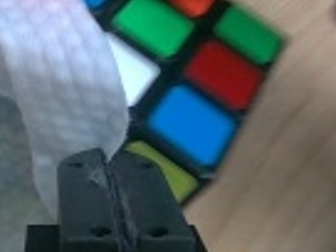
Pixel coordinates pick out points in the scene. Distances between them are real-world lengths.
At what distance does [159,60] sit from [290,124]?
110 mm

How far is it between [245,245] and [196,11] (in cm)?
7.9

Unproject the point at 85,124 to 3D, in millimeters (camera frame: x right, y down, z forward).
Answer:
(-14, 0, 90)

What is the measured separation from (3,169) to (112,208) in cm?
3.8

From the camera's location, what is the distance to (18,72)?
0.275 ft

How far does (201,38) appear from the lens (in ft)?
0.41

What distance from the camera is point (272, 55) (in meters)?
0.13

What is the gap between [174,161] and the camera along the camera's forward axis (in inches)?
4.41

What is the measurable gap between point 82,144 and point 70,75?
0.01 meters

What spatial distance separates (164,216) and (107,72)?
0.03 metres

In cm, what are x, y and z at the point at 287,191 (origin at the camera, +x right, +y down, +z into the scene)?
(4.0, 2.3, 19.6)

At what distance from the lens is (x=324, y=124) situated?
8.95 inches

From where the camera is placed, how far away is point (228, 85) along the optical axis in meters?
0.12

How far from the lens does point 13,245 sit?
112 mm

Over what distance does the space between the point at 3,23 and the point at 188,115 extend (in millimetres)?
45

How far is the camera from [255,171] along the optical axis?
19.4cm

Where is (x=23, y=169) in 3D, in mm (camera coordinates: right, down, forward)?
(-29, 9, 106)

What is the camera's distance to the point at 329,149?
22.0 cm
